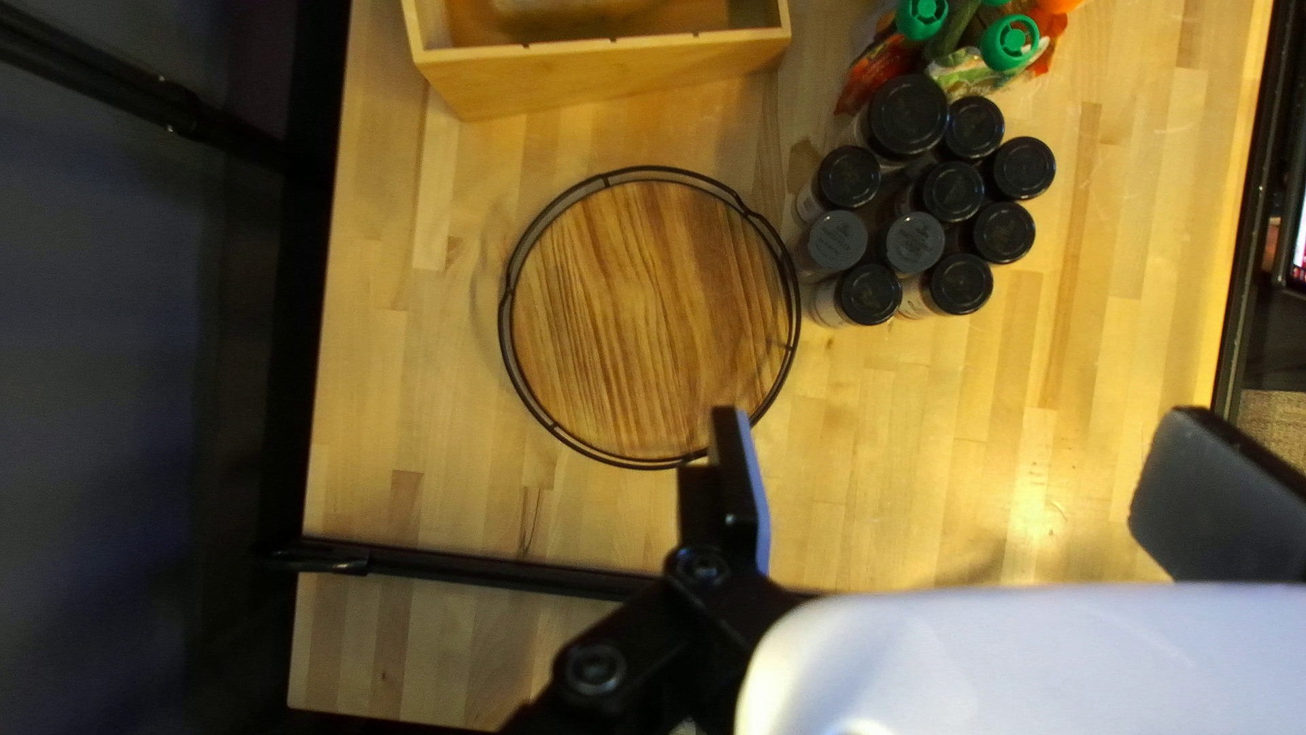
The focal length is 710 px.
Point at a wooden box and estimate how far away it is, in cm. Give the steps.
Pixel: (510, 64)
Edges: (414, 60), (777, 60)
Size in the image = 777 - 414 = 363 px
Actual size: about 28.0 cm
Distance = focal length * actual size / size in the image = 710 * 28.0 / 363 = 54.8 cm
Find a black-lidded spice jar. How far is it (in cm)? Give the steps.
Pixel: (859, 295)
Edges: (854, 268), (856, 324)
Size in the image = sqrt((856 - 854)^2 + (324 - 268)^2) = 56 px
Actual size: about 3.9 cm
Distance = focal length * actual size / size in the image = 710 * 3.9 / 56 = 49.4 cm
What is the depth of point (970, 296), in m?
0.499
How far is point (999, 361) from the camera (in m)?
0.608
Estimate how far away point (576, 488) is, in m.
0.620
